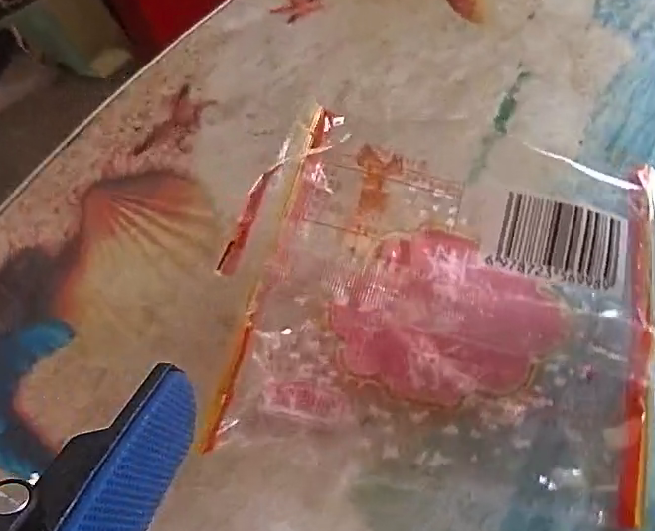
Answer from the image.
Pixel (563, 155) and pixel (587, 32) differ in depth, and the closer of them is pixel (563, 155).
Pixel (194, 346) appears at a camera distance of 8.9 inches.
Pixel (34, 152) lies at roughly 43.1 inches from the camera.
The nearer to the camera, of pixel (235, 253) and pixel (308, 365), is pixel (308, 365).
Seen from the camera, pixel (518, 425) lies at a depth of 7.2 inches.
